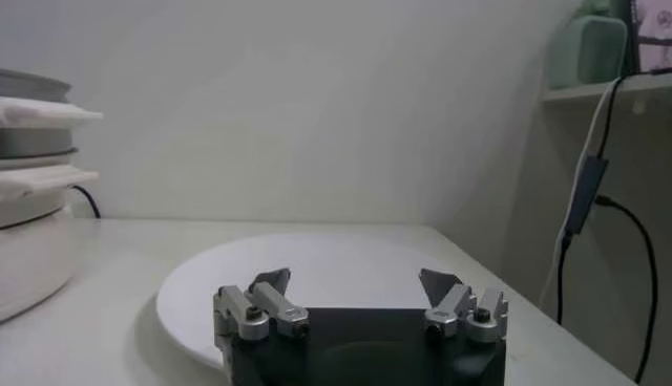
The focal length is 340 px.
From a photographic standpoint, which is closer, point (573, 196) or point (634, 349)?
point (573, 196)

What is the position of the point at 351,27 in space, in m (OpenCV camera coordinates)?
(0.020, -0.292, 0.601)

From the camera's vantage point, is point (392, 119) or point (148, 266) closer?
point (148, 266)

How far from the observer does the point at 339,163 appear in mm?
653

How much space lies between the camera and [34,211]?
32.0 cm

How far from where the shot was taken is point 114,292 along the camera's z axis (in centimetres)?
37.4

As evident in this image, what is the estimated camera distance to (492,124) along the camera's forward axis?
0.672 meters

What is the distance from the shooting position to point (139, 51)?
1.899 feet

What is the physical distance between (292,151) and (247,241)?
23.0 centimetres

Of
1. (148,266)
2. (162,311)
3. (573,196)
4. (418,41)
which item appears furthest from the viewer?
(418,41)

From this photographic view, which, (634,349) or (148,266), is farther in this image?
(634,349)

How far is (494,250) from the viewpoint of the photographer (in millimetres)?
733

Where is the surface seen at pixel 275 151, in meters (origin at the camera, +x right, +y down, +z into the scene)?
(-0.118, -0.079, 0.634)

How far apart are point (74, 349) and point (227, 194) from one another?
38.4cm

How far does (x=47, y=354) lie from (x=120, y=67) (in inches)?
19.08

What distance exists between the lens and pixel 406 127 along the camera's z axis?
65.3 cm

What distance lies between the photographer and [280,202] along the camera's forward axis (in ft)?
2.154

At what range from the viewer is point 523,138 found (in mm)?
686

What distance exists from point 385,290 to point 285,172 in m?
0.324

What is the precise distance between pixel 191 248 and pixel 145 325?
202 mm

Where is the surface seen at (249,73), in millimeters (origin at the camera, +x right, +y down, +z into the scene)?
(-158, -211, 599)

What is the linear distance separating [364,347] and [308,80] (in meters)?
0.550

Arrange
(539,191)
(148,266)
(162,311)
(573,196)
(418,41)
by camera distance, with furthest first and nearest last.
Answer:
(539,191) → (418,41) → (573,196) → (148,266) → (162,311)
